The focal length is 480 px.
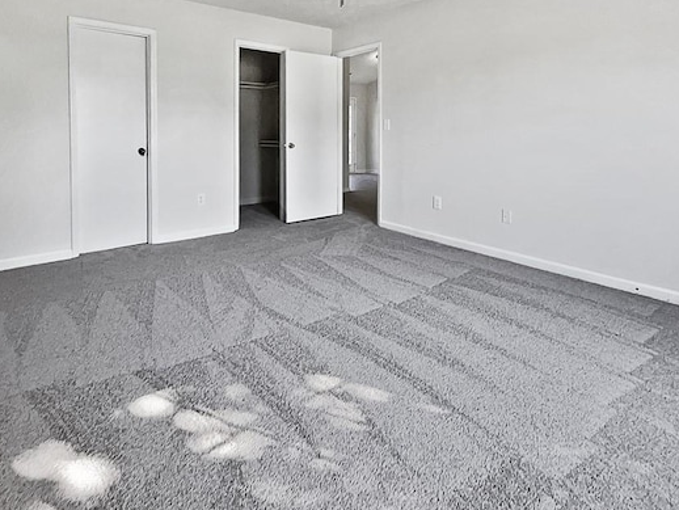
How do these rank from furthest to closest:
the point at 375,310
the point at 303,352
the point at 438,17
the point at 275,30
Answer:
the point at 275,30 > the point at 438,17 > the point at 375,310 > the point at 303,352

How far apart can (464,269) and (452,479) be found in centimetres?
260

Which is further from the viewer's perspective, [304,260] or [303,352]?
[304,260]

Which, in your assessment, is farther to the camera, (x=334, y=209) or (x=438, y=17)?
(x=334, y=209)

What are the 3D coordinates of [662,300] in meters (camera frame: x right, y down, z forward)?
(2.18, 0.31, 3.35)

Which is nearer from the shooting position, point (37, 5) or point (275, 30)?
point (37, 5)

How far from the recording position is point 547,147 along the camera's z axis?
3.92m

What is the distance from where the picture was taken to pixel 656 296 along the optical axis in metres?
3.39

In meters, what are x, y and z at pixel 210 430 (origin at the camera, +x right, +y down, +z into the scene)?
(-0.48, 0.66, 1.83)

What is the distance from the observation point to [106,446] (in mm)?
1721

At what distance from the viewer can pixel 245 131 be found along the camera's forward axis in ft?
23.2

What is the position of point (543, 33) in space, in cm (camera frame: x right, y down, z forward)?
(161, -176, 381)

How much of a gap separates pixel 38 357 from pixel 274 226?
11.6 ft

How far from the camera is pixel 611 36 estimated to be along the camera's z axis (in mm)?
3390

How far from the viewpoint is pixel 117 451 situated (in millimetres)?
1695

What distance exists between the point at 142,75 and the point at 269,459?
415 centimetres

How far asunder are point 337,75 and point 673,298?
439 cm

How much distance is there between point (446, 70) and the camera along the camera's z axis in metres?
4.64

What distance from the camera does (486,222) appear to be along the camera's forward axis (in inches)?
177

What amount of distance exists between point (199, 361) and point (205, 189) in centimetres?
314

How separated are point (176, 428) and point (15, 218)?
10.2 ft

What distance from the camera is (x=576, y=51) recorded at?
362 cm

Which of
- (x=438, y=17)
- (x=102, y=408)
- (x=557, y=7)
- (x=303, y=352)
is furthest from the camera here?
(x=438, y=17)
